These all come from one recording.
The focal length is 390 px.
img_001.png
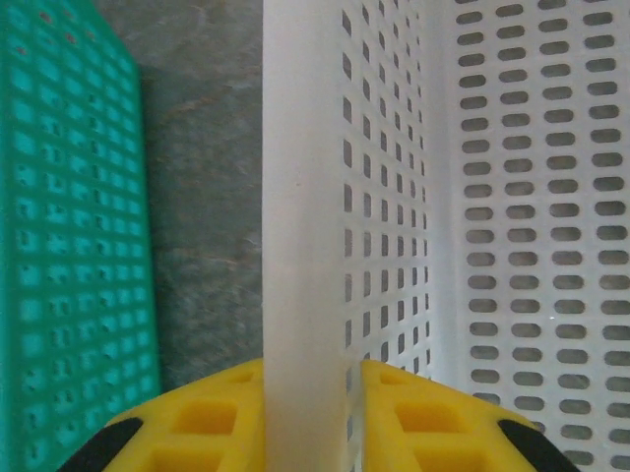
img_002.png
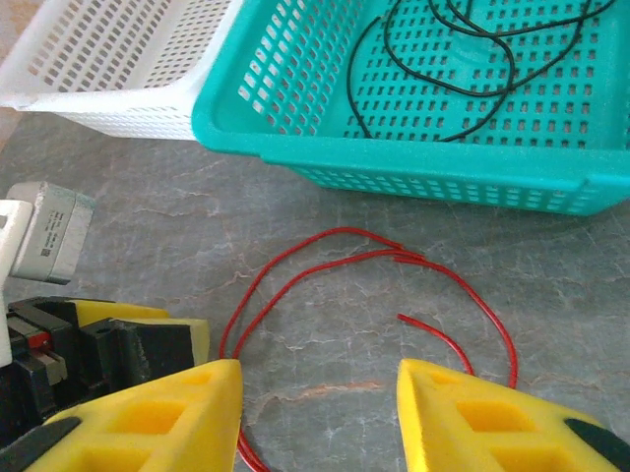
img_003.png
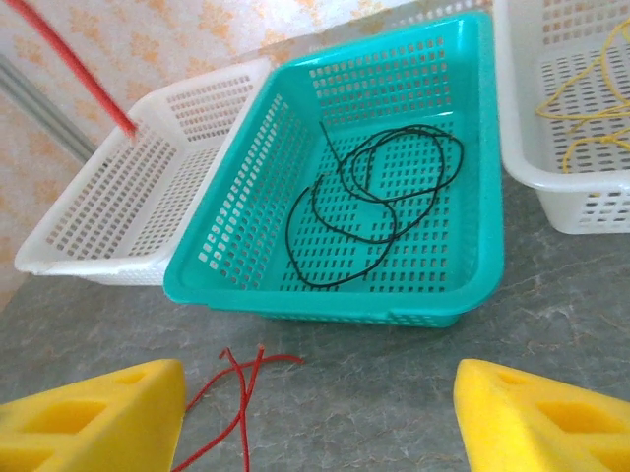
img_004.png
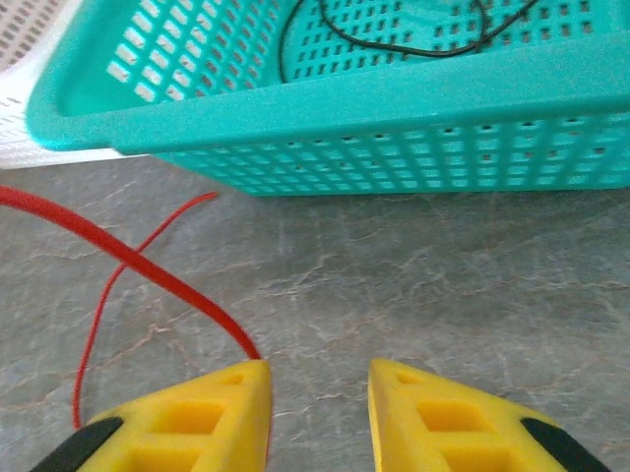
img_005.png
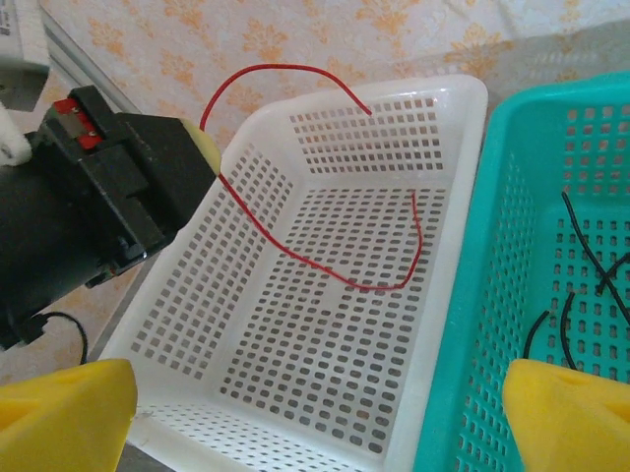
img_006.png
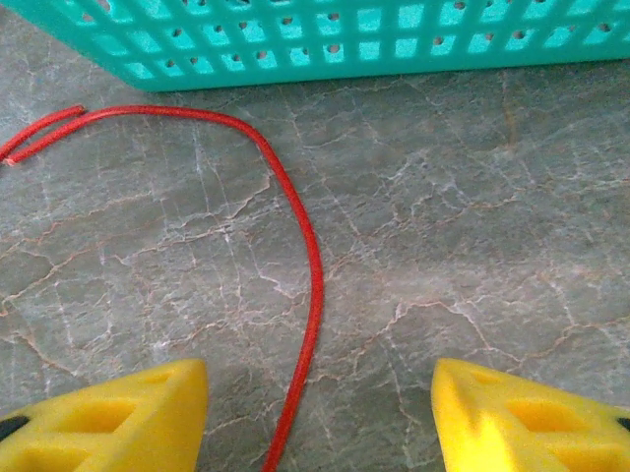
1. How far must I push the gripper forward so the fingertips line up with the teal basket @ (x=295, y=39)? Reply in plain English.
Still 0.051 meters.
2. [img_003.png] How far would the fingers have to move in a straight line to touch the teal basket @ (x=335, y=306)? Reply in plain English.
Around 0.149 meters, I'd say.
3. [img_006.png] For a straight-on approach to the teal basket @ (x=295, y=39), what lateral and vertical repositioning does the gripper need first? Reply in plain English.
Shift it 0.007 meters to the left and 0.074 meters up.
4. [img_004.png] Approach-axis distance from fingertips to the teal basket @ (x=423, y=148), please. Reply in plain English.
Looks like 0.060 meters.
